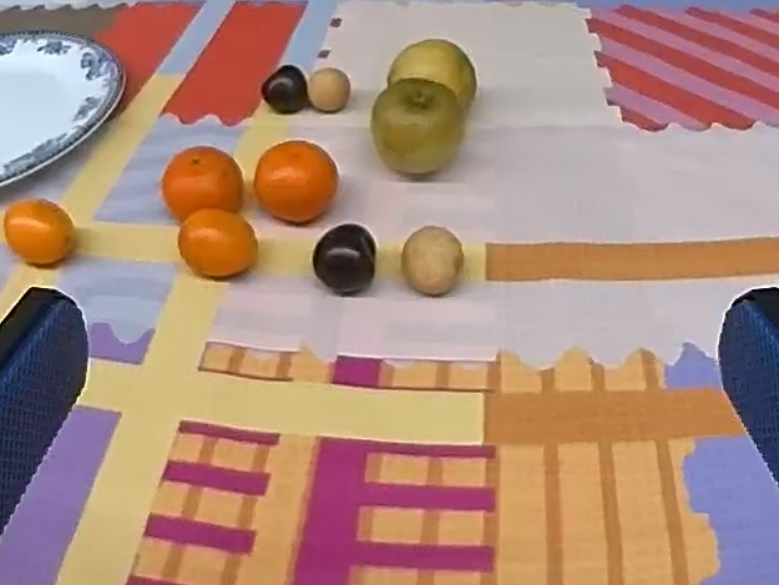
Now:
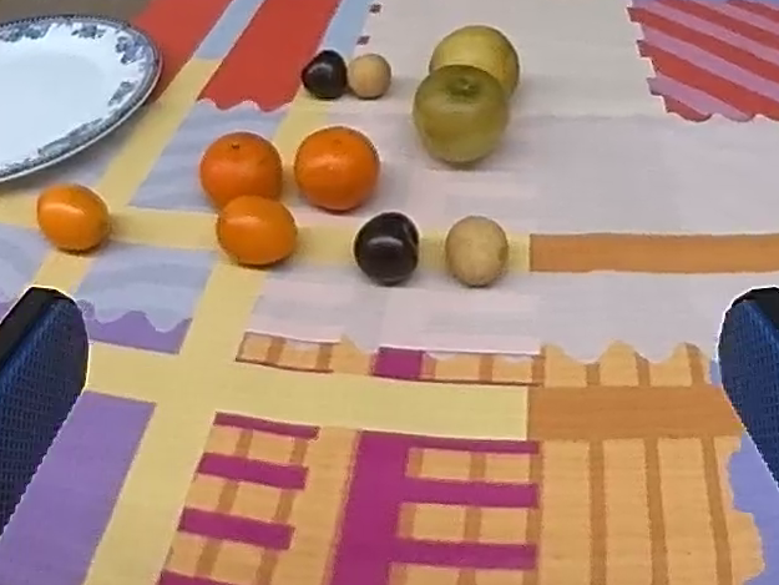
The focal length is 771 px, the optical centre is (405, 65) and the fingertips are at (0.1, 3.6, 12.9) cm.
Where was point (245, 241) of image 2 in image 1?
[206, 253]
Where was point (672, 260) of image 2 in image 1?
[628, 267]
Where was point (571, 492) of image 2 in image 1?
[527, 496]
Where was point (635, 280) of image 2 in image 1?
[590, 287]
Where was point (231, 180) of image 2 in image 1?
[192, 193]
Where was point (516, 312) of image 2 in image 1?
[472, 320]
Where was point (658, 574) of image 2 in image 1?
[614, 575]
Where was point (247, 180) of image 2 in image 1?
[208, 193]
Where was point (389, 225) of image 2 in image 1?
[347, 236]
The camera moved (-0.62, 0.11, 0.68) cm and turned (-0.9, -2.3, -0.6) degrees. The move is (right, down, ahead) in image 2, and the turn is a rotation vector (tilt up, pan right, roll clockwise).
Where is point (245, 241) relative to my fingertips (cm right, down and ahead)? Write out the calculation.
Same point in image 1: (206, 253)
Lens distortion: small
Corrected for the turn = (206, 253) rotated by (0.9, 2.3, 0.6) degrees = (237, 237)
Shift in x = 237 - 245 = -8 px, too small to triangulate
Estimated depth ≈ 32.2 cm
Right of the camera ≈ -6.9 cm
Down from the camera ≈ 7.6 cm
Offset = (right, down, depth) - fingertips = (-6.9, 7.6, 32.2) - (0.1, 3.6, 12.9) = (-7.0, 4.0, 19.3) cm
Is that point where the fingertips would close? no
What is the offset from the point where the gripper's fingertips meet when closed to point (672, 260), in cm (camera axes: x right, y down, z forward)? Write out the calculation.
Same point in image 1: (628, 267)
Lens distortion: too large to triangulate
Estimated depth ≈ 32.4 cm
Right of the camera ≈ 12.0 cm
Down from the camera ≈ 8.7 cm
Offset = (right, down, depth) - fingertips = (12.0, 8.7, 32.4) - (0.1, 3.6, 12.9) = (11.9, 5.1, 19.5) cm
Is that point where the fingertips would close? no
